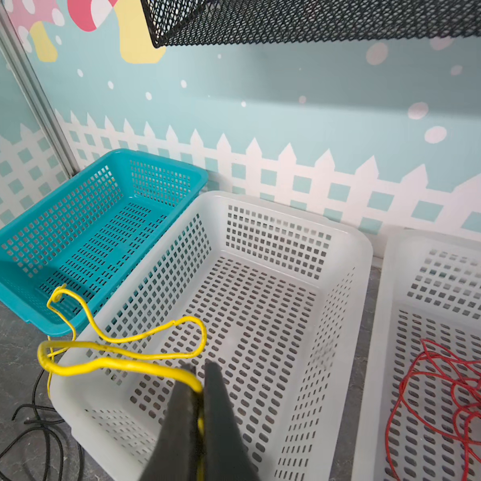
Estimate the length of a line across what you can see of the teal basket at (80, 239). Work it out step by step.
Physical span ≈ 35.9 cm
Edges: (4, 303), (191, 165)
Apparent span = √((191 − 4)² + (303 − 165)²) = 232 px
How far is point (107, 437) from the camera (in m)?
0.241
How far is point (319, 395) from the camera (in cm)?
26.2
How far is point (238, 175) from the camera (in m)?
0.530
